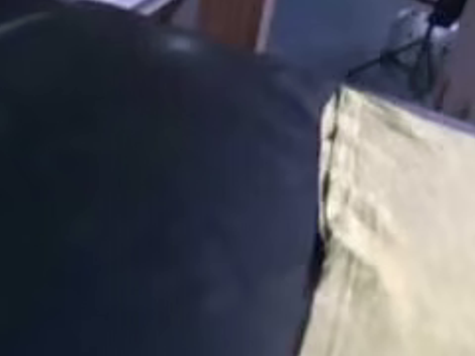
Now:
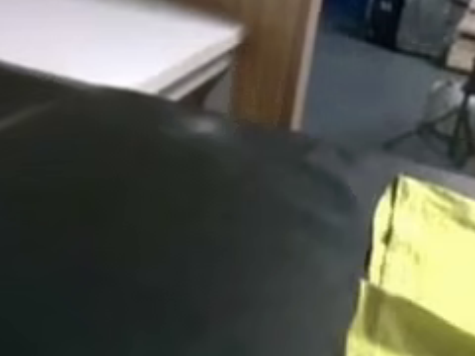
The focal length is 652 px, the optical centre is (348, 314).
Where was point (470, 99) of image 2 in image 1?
[433, 31]
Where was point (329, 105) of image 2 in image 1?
[292, 27]
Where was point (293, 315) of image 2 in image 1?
[259, 206]
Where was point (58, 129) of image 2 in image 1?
[51, 38]
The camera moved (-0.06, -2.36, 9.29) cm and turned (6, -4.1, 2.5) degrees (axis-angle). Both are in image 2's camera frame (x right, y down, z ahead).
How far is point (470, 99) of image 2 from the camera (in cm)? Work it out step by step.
Same point in image 1: (433, 31)
Lens distortion: small
With the camera's turn undone = (433, 31) rotated by (-6, 4.1, -2.5) degrees = (466, 102)
Disparity in x = 466 - 470 = -4 px, too small to triangulate
Depth by eye ≈ 368.3 cm
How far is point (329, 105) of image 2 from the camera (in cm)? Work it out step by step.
Same point in image 1: (292, 27)
Lens distortion: small
With the camera's turn undone = (292, 27) rotated by (-6, 4.1, -2.5) degrees = (330, 108)
Disparity in y = 108 - 105 = 3 px, too small to triangulate
Depth by eye ≈ 381.1 cm
